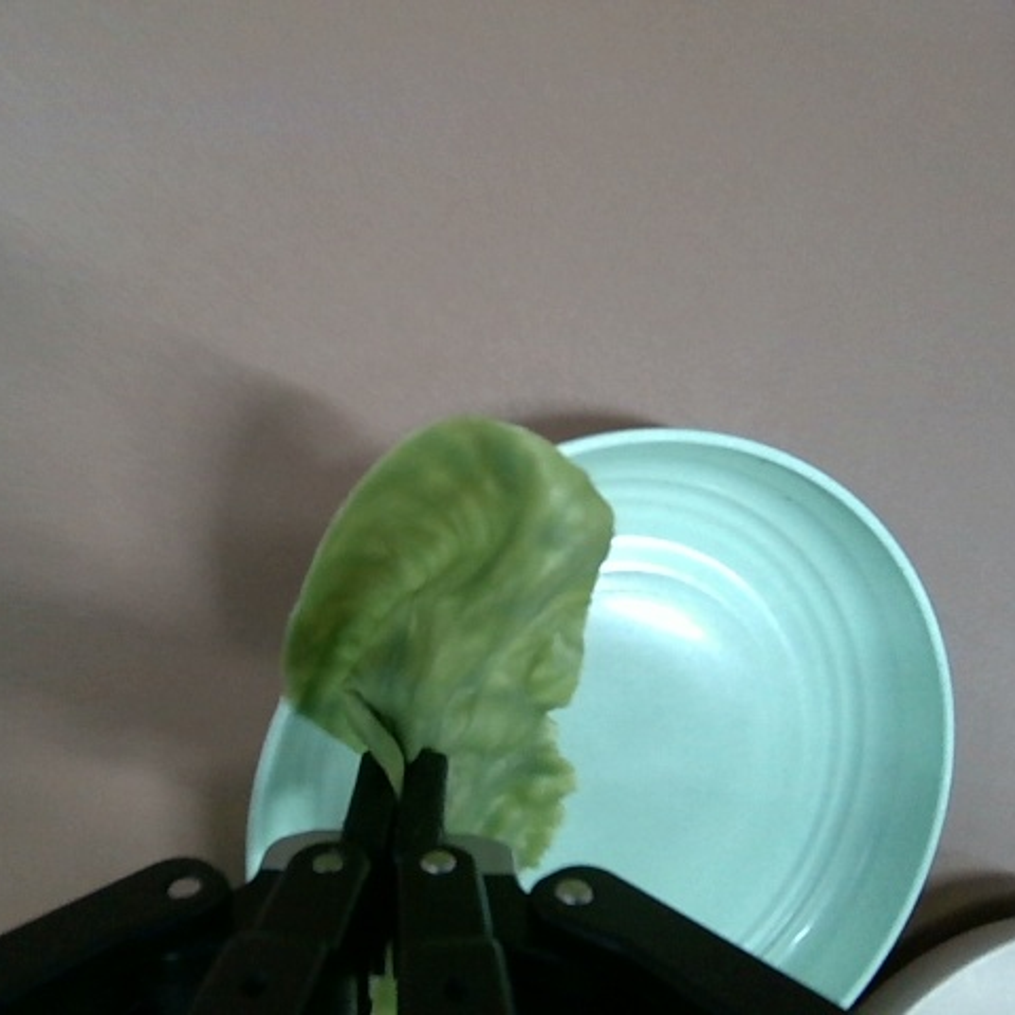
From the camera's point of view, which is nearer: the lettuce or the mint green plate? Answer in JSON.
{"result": "lettuce"}
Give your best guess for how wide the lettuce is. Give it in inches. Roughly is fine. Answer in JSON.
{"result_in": 2}
